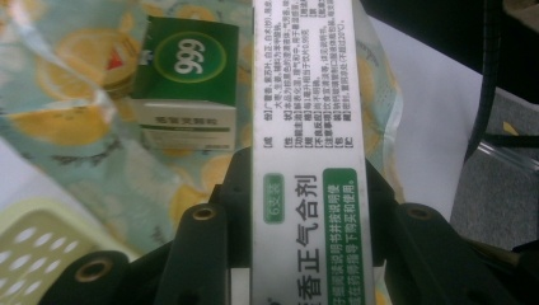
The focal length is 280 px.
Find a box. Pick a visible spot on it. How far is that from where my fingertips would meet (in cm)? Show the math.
Where the fingertips would meet: pixel (293, 171), depth ≈ 11.4 cm
Box: pixel (184, 87), depth ≈ 19.9 cm
Ahead = object depth - fingertip depth = 19.9 - 11.4 = 8.5 cm
Right of the fingertips ≈ -7.1 cm
Down from the fingertips ≈ -5.5 cm
Total distance = sqrt(ahead^2 + right^2 + down^2) = sqrt(8.5^2 + (-7.1)^2 + (-5.5)^2) = 12.4 cm
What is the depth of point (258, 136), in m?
0.064
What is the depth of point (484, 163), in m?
1.172
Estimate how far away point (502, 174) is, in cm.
116.6
